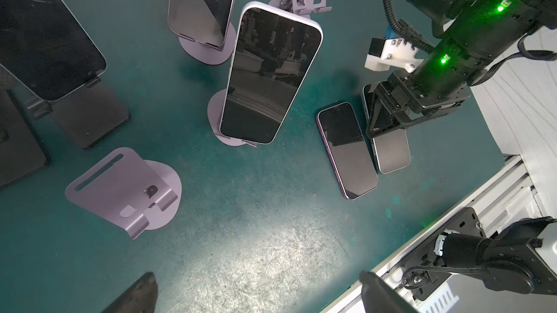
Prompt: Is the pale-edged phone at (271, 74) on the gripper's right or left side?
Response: Right

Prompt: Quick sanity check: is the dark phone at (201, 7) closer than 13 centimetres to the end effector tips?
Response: No

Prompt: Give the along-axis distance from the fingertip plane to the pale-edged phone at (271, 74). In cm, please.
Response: 16.1 centimetres

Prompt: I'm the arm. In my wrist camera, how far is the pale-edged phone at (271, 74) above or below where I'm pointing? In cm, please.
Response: Up 6.6 centimetres

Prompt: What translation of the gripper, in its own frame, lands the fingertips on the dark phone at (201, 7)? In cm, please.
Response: Left 6.3 centimetres, up 12.7 centimetres, forward 24.8 centimetres

